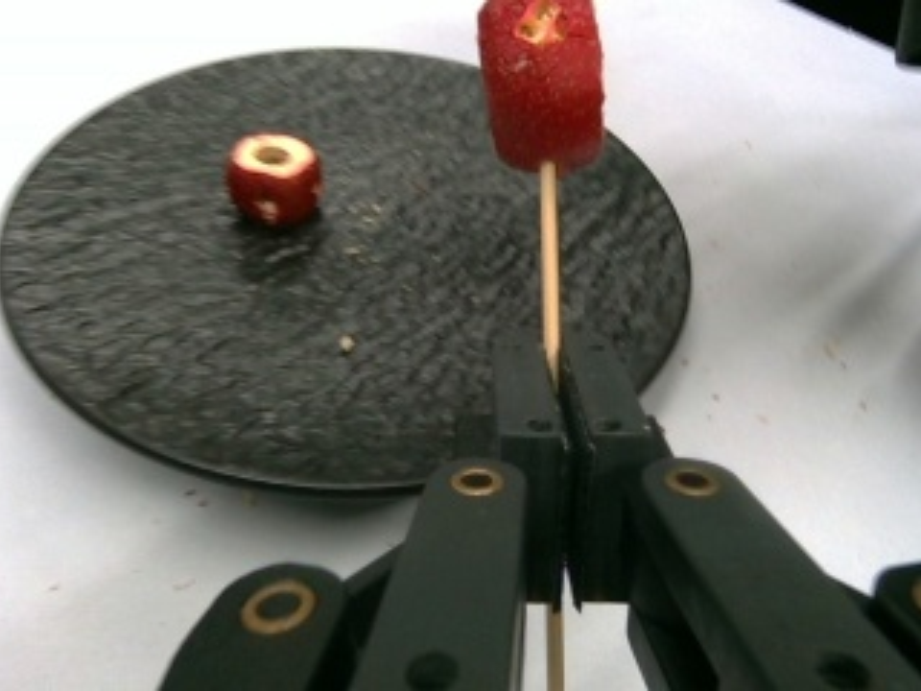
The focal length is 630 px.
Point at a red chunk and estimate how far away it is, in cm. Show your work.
Pixel: (539, 47)
Opposite edges: (487, 87), (602, 87)
Size in the image = 602 − 487 = 115 px
Real size ≈ 1.8 cm
Distance = focal length × real size ÷ size in the image = 630 × 1.8 ÷ 115 = 9.9 cm
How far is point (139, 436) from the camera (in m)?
0.137
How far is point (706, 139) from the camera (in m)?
0.303
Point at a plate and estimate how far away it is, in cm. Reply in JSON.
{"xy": [269, 352], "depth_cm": 17.0}
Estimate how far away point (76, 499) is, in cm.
15.0
